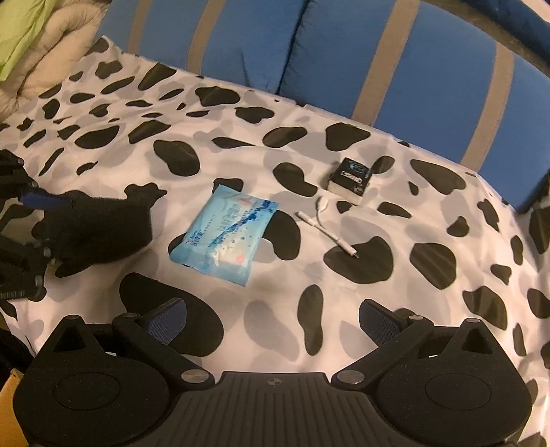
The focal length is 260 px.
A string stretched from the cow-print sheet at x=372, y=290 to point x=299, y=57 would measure 44.7 cm.
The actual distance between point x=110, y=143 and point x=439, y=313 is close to 50.7 cm.
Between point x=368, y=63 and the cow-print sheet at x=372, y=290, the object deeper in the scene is point x=368, y=63.
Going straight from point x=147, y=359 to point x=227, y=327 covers 15.5 cm.
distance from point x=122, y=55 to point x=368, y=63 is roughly 59.7 cm
